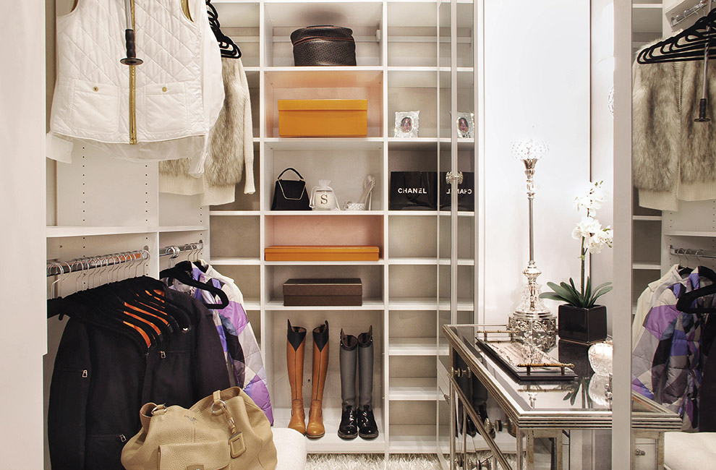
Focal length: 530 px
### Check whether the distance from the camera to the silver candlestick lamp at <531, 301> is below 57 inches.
No

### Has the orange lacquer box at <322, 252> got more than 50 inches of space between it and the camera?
Yes

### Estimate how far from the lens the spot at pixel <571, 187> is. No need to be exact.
187 centimetres.

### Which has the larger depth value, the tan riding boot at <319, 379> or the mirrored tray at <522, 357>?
The more distant is the tan riding boot.

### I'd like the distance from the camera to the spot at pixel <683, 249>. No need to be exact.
95 centimetres or so.

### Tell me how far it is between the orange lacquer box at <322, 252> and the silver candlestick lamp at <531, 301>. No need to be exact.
My estimate is 102 centimetres.

